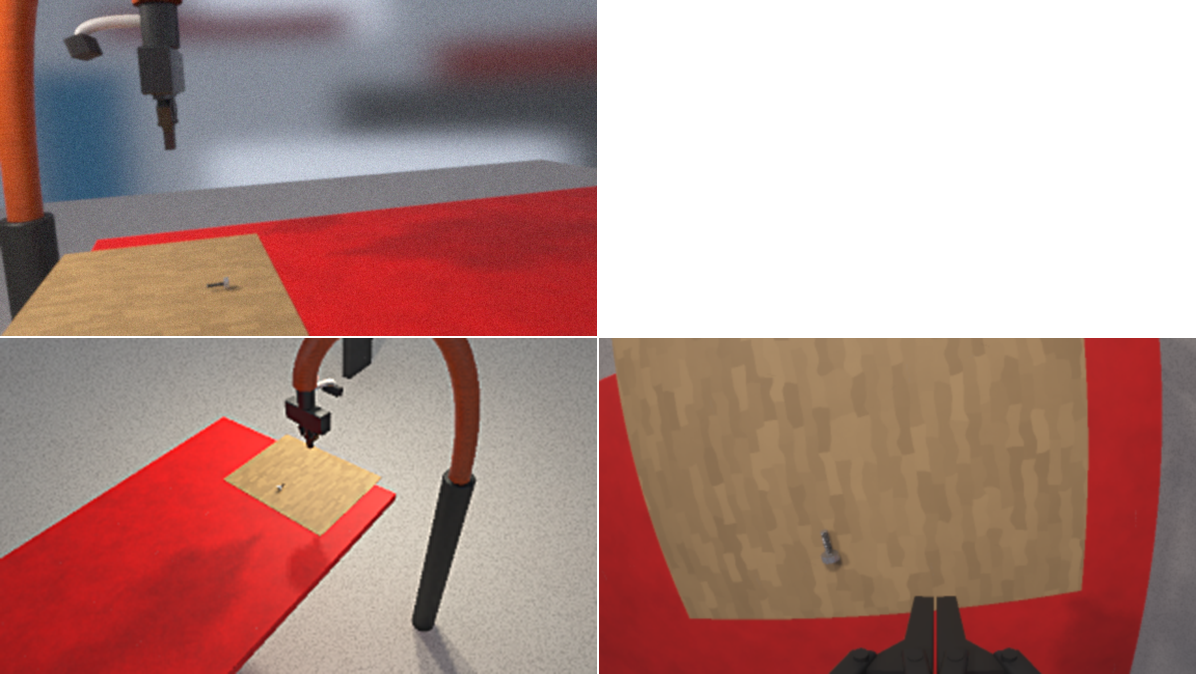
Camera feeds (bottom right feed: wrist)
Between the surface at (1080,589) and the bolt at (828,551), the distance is 21.6 centimetres.
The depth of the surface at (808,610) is 33.5 centimetres.
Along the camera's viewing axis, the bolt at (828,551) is 30.0 centimetres out.
